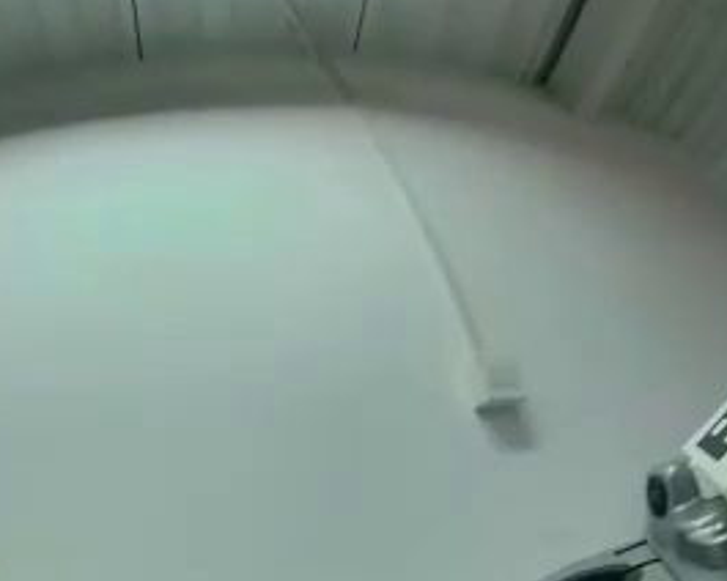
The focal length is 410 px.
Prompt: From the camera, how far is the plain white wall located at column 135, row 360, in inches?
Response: Estimated at 22.7 in.

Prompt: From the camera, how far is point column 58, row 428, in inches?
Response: Estimated at 18.4 in.

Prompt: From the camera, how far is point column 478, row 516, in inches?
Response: Estimated at 23.7 in.

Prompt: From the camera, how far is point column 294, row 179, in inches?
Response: Estimated at 37.5 in.

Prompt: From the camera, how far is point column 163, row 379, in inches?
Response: Estimated at 22.5 in.

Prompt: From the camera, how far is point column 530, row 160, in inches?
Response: Estimated at 52.0 in.

